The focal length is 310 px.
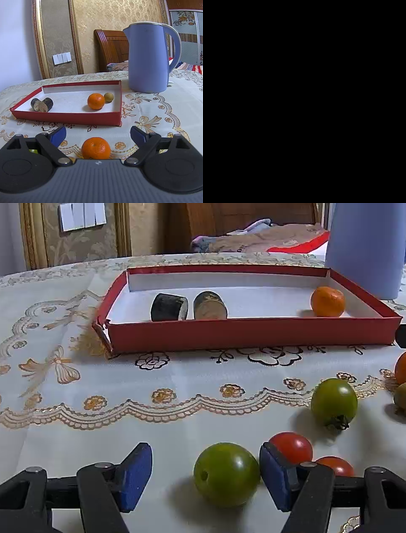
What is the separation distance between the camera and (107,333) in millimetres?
274

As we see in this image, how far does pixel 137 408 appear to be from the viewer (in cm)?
22.9

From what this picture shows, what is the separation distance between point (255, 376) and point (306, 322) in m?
0.080

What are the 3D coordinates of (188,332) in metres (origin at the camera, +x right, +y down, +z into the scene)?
(-0.013, -0.032, 0.284)

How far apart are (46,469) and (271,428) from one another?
0.501 feet

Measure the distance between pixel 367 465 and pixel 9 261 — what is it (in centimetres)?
105.1

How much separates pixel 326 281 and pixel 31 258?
805 mm

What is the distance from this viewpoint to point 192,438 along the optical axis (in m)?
0.204

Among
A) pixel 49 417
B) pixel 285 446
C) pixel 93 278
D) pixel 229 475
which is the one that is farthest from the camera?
pixel 93 278

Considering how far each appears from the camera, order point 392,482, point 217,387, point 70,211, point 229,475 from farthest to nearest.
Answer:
point 70,211 → point 217,387 → point 229,475 → point 392,482

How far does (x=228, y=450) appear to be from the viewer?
147mm

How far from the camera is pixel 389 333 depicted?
0.316 meters

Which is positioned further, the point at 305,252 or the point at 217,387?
the point at 305,252

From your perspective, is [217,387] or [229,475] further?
[217,387]

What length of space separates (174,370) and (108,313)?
0.375ft

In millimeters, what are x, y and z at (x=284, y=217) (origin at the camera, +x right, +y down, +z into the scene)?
(559, -1034, 1942)

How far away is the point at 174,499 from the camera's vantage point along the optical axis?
163 mm

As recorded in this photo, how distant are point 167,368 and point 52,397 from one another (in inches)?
4.05

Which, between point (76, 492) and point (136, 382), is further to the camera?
point (136, 382)

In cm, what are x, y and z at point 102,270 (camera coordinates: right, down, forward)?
(-18.9, -18.5, 55.4)

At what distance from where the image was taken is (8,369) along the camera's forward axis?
0.273 m

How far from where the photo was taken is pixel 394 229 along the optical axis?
0.425 m

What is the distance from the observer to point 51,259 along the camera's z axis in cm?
86.3
